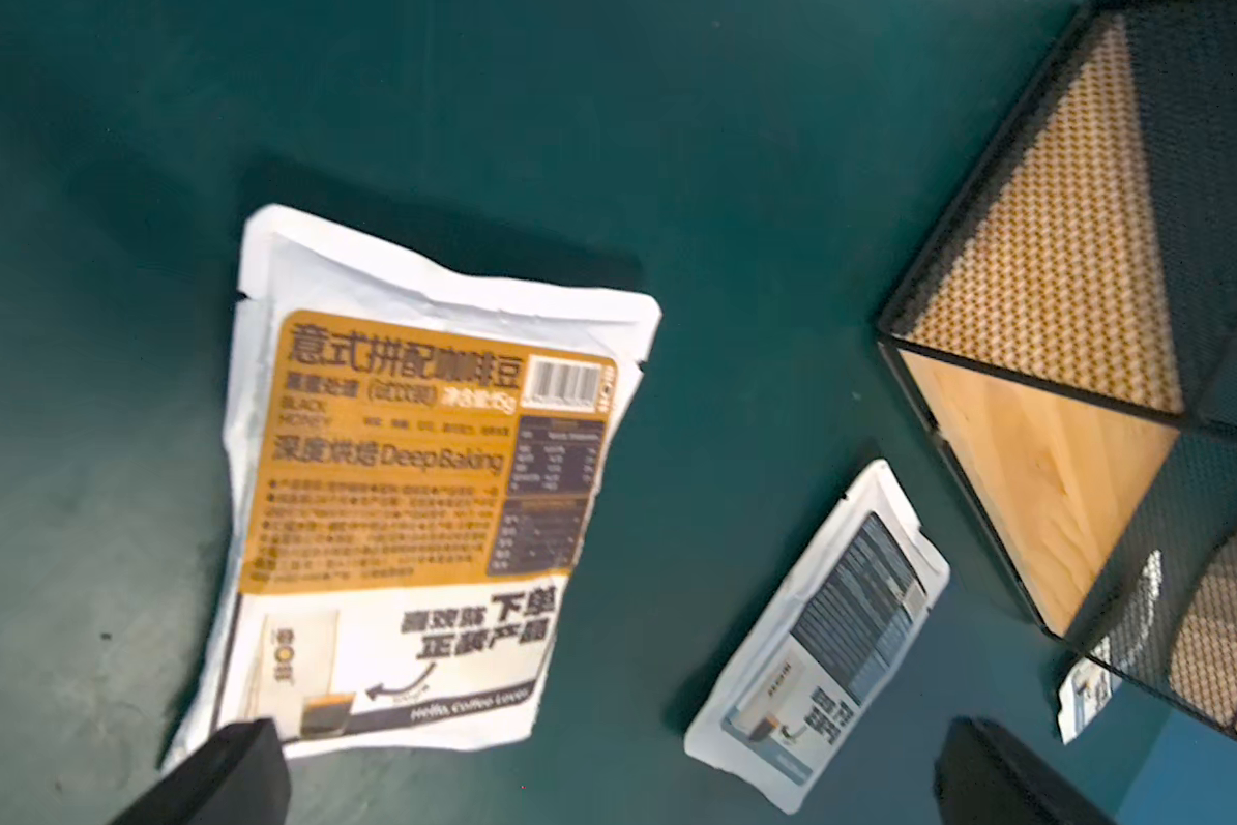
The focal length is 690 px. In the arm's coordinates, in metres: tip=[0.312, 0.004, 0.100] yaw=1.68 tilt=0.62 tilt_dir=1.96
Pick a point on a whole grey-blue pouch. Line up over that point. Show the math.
Whole grey-blue pouch: at (820, 639)
Going straight down, the gripper lands at: (424, 485)
Error right in the picture ≈ 0.147 m
Error up in the picture ≈ -0.111 m
Picture right, in the arm's axes = (cos(yaw), sin(yaw)) = (cos(1.68), sin(1.68)) = (-0.109, 0.994)
Picture up, in the arm's axes = (-sin(yaw), cos(yaw)) = (-0.994, -0.109)
Move = error right · picture right + error up · picture up = 0.147 · (-0.109, 0.994) + (-0.111) · (-0.994, -0.109) = (0.094, 0.158) m
New position = tip + move = (0.312, 0.004) + (0.094, 0.158) = (0.406, 0.162) m
Length of the move = √(0.094² + 0.158²) = 0.184 m
Lined up already (within 0.02 m)? 0.184 ≥ 0.02, so no
